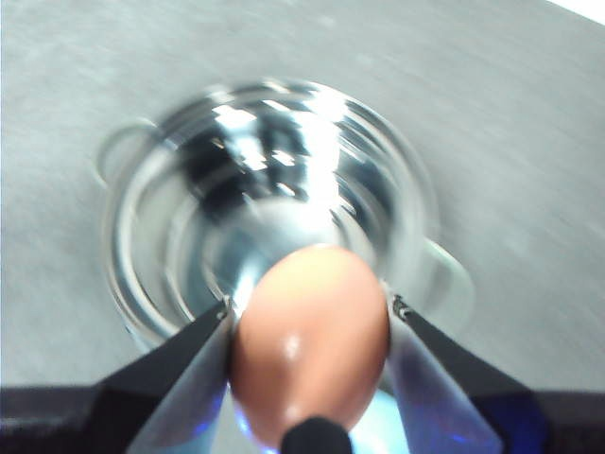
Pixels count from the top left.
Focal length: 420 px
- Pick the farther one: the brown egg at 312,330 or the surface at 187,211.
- the surface at 187,211
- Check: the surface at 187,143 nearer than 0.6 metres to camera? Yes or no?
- yes
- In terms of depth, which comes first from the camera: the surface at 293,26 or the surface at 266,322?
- the surface at 266,322
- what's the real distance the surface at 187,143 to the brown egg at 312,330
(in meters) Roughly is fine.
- roughly 0.26 metres
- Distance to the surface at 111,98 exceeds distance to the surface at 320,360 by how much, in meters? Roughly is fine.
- roughly 0.40 metres
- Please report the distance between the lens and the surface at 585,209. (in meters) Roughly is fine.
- roughly 0.45 metres
